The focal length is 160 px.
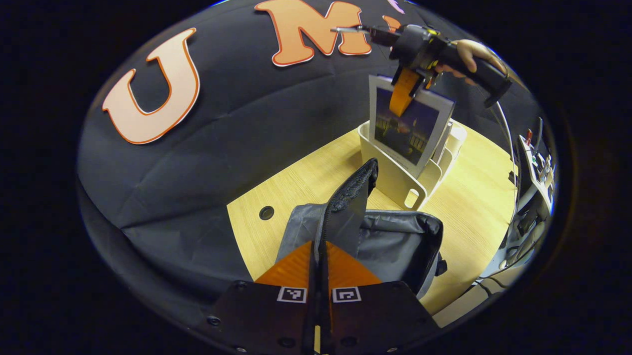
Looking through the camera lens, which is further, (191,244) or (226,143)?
(191,244)

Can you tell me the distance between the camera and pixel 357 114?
2.026 ft

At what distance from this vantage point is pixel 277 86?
343 millimetres

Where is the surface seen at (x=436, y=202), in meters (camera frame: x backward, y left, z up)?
(-0.373, -0.362, -0.083)

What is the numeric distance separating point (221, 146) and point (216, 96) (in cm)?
16.0

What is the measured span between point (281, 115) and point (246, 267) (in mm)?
528

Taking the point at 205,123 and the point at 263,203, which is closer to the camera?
the point at 205,123

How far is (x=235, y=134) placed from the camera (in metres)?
0.374

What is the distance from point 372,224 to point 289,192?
0.986 feet

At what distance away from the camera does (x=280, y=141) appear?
494mm

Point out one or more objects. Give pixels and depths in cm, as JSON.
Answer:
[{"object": "schoolbag", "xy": [395, 246], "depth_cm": 32.9}, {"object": "bookshelf", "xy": [395, 181], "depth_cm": 36.7}]

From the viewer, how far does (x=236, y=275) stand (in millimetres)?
427

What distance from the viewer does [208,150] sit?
0.352 m

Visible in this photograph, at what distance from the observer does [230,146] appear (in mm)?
390

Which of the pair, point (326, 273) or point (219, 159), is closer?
point (326, 273)

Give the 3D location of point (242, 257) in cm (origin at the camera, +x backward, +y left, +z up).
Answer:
(-41.1, 23.5, -28.9)

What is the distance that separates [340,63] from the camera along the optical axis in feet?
1.239

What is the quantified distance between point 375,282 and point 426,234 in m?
0.353
